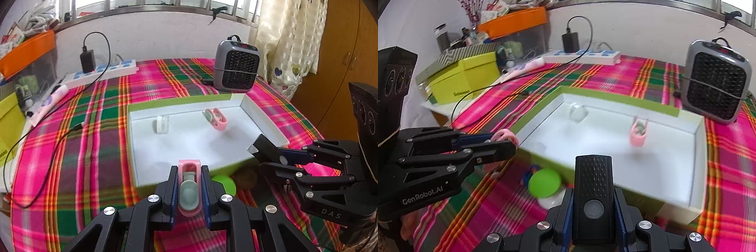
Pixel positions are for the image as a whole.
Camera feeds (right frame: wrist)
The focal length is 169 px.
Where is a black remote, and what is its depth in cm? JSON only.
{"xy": [593, 198], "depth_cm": 10.5}
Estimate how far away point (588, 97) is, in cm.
26.9
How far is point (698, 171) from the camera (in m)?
0.162
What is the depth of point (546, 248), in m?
0.067
